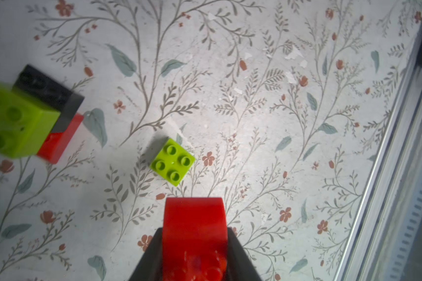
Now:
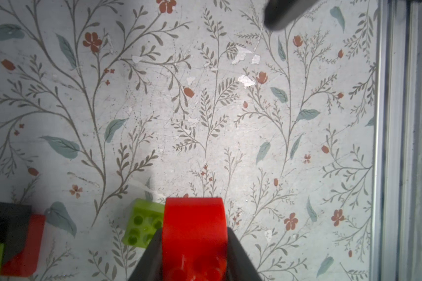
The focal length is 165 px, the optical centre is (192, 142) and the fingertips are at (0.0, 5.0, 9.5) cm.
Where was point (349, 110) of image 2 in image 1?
[359, 140]
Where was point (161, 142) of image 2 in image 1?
[206, 97]
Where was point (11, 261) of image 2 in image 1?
[49, 138]
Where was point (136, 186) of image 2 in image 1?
[171, 125]
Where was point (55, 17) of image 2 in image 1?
out of view
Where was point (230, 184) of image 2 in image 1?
[248, 160]
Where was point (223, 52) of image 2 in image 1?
[281, 45]
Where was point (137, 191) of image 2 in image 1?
[171, 131]
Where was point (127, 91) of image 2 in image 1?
[194, 40]
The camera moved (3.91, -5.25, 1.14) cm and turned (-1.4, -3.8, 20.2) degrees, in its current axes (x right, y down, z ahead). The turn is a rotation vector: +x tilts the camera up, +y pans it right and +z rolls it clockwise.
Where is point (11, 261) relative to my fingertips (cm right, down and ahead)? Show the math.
Match in image 1: (49, 138)
Lens distortion: small, but non-square pixels can throw off triangulation
Depth: about 12.4 cm
Right of the camera: about -13.7 cm
Down from the camera: about 8.5 cm
From the fingertips = (right, down, depth) - fingertips = (-13.7, 8.5, 12.4) - (0.0, 5.0, 9.5) = (-13.7, 3.5, 2.9) cm
Would closing now pinch that exact spot? no
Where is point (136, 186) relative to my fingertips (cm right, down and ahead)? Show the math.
Match in image 1: (171, 125)
Lens distortion: small, but non-square pixels can throw off triangulation
Depth: about 15.8 cm
Right of the camera: about -5.4 cm
Down from the camera: about 4.0 cm
From the fingertips = (right, down, depth) - fingertips = (-5.4, 4.0, 15.8) - (0.0, 5.0, 9.5) = (-5.4, -1.0, 6.3) cm
Would closing now pinch that exact spot? no
